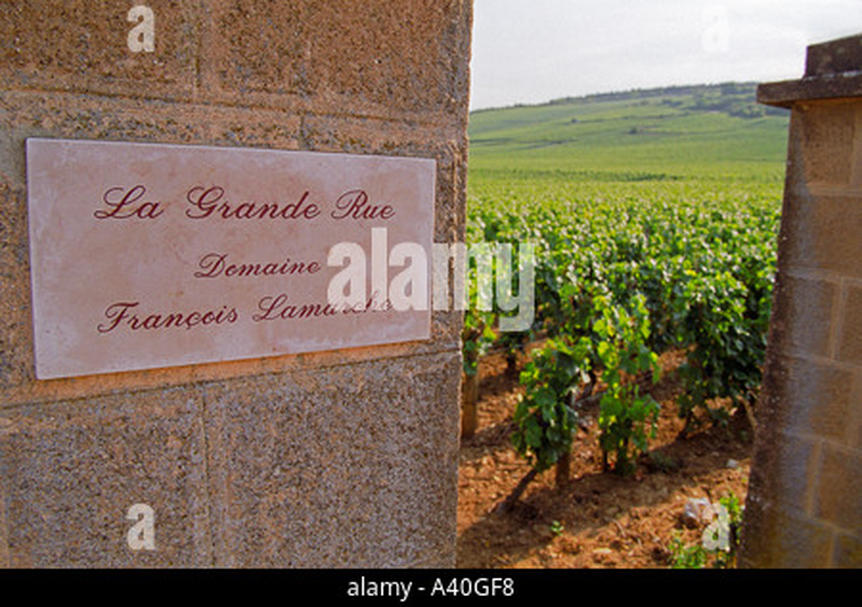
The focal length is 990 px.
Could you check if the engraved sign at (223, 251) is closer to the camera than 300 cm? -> Yep
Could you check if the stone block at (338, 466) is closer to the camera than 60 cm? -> Nope
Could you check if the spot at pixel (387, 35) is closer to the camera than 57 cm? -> Nope
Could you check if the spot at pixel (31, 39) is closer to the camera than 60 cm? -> Nope
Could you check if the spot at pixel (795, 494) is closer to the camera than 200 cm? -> Yep
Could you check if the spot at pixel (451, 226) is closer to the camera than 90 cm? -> Nope
